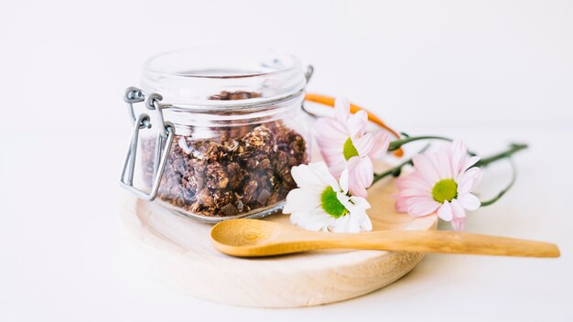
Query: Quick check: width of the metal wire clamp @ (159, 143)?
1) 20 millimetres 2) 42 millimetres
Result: 1
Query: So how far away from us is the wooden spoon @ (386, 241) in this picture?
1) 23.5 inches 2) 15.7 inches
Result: 2
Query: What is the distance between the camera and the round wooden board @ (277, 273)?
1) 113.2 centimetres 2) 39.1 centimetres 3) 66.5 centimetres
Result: 2
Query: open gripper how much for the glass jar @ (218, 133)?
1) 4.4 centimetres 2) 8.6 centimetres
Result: 2
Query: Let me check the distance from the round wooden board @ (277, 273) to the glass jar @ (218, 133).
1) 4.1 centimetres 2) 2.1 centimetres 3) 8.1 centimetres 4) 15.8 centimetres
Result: 3
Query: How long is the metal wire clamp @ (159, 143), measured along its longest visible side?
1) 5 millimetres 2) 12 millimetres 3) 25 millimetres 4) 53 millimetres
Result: 4
